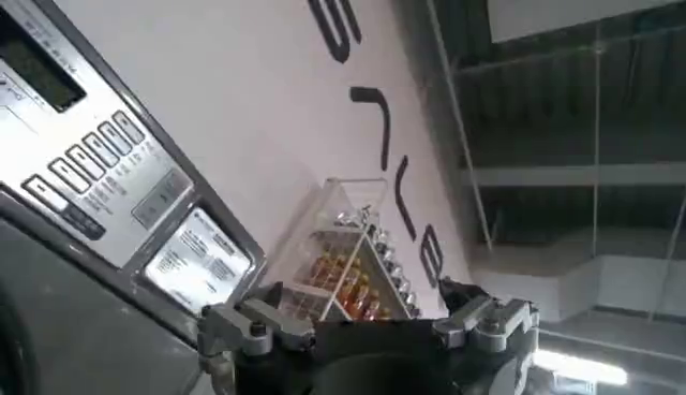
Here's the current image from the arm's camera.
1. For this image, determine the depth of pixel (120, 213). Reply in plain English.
Relative to the camera, pixel (120, 213) sits at a depth of 10.6 centimetres.
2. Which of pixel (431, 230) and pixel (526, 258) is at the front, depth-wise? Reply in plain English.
Of pixel (431, 230) and pixel (526, 258), the lower depth value goes to pixel (431, 230).
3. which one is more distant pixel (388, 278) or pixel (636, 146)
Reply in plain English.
Of pixel (388, 278) and pixel (636, 146), the more distant from the viewpoint is pixel (636, 146).
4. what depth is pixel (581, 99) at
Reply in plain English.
Pixel (581, 99) is at a depth of 73.3 centimetres.
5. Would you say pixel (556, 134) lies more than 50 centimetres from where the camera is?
yes
